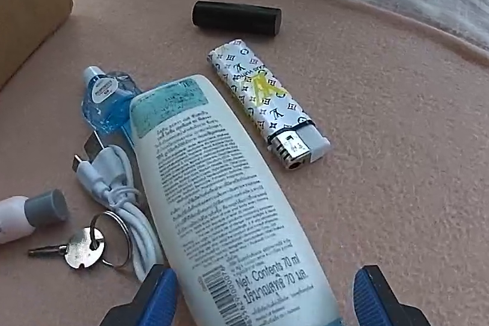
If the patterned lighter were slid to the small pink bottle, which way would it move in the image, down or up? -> down
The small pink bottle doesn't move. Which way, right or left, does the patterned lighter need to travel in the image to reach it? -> left
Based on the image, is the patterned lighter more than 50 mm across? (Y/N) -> N
